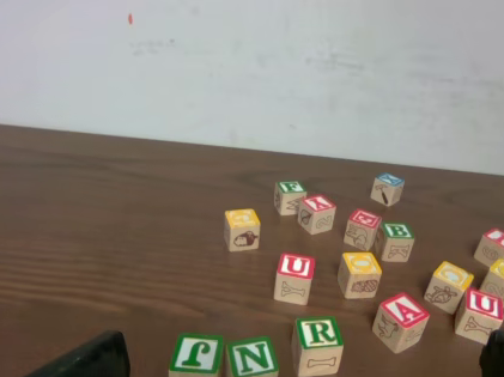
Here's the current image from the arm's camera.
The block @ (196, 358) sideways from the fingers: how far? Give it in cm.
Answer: left: 6.6 centimetres
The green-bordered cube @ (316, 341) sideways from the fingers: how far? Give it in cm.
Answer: right: 1.1 centimetres
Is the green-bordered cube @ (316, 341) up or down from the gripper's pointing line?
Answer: down
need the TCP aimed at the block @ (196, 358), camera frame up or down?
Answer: down
